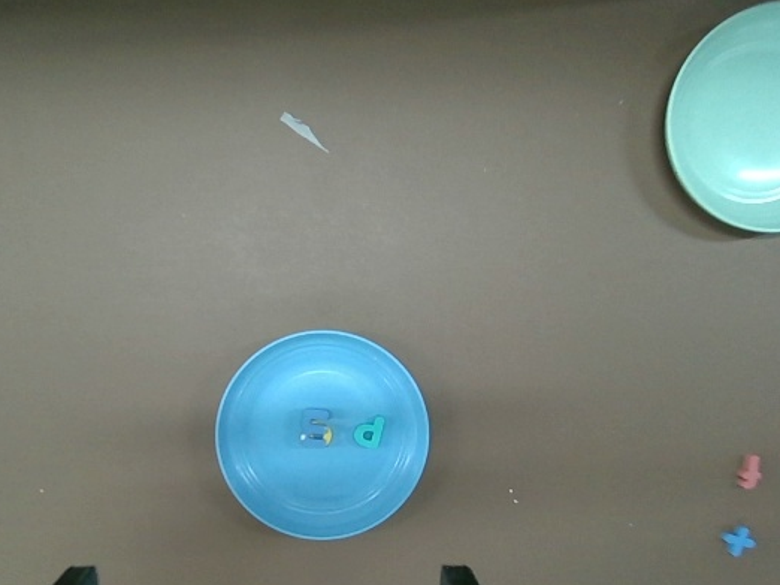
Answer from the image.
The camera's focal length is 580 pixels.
How far does the hand have to reach forward to get level with the blue plate at (322, 416)? around 0.385 meters
Is the blue plate at (322, 416) right of the gripper or left of it? right
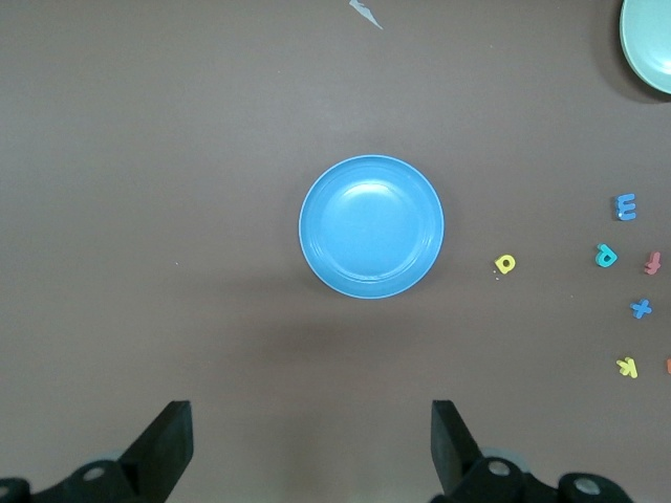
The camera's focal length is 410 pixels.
How far does the hand have to reach forward to get level with the blue plate at (371, 224)? around 0.414 meters
Is the blue plate at (371, 224) right of the gripper or left of it? right
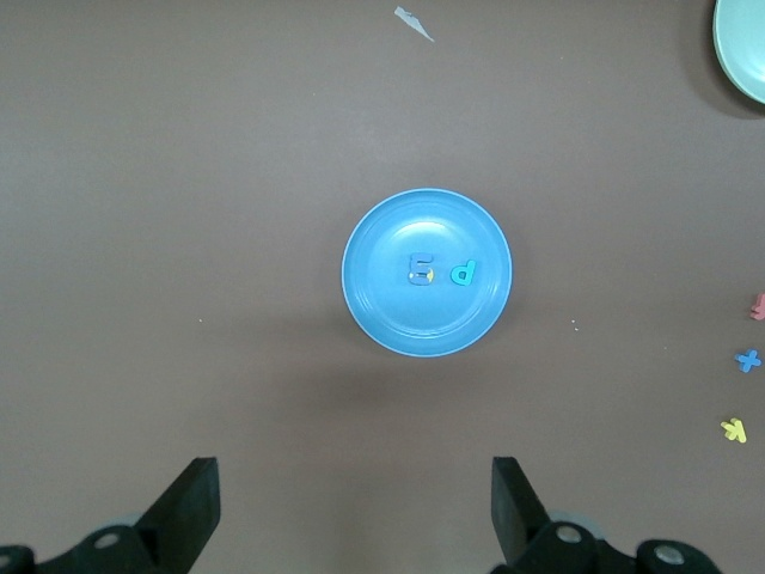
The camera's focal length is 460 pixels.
How far does the hand have to reach forward to get level with the blue plate at (426, 260)? around 0.393 meters
Is the blue plate at (426, 260) right of the gripper or left of it? right
